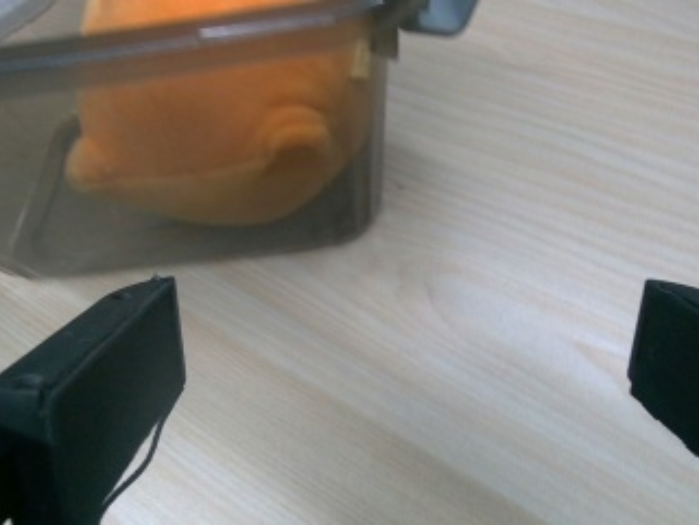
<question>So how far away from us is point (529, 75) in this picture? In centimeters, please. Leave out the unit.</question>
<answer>28.2</answer>
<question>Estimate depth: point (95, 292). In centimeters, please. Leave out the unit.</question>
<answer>23.8</answer>
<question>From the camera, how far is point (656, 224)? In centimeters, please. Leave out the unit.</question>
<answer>22.3</answer>
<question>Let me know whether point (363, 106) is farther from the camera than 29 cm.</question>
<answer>No.</answer>
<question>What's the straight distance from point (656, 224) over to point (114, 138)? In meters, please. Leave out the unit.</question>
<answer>0.234</answer>
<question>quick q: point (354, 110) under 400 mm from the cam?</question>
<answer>Yes.</answer>
